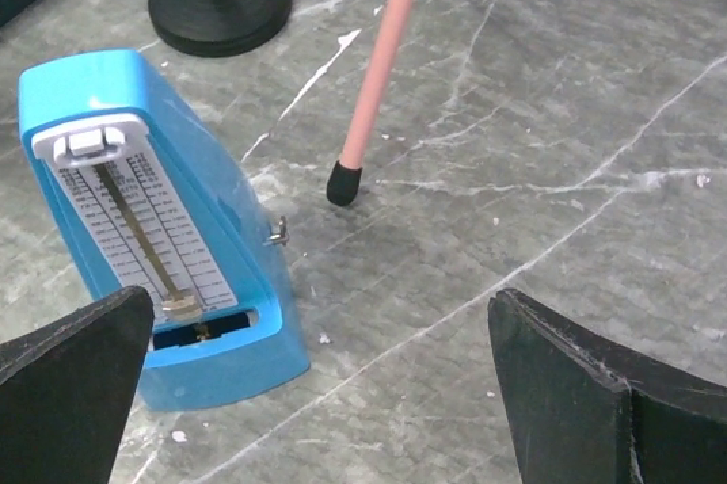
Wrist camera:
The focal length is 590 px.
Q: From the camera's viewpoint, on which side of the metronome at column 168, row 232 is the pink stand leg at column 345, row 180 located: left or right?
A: right
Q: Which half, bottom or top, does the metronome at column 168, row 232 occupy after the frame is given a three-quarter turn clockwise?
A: bottom
